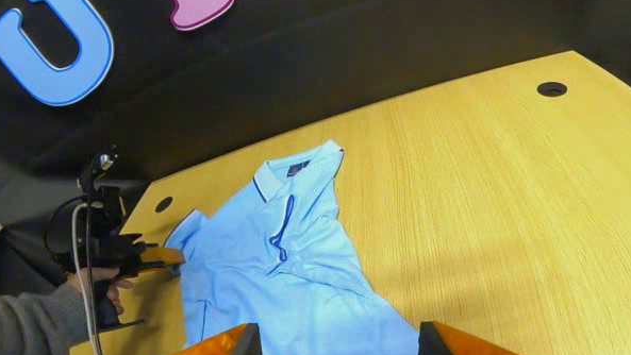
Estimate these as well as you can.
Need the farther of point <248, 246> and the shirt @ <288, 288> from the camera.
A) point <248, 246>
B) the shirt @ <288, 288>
A
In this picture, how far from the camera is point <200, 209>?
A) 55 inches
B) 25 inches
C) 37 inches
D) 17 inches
B
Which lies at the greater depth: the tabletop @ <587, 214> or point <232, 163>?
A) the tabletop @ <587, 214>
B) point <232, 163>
B
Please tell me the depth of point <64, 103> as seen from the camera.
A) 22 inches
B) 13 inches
A
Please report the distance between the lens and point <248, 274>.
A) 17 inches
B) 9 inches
A
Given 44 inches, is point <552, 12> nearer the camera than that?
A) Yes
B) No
A
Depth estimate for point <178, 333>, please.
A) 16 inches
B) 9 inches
A
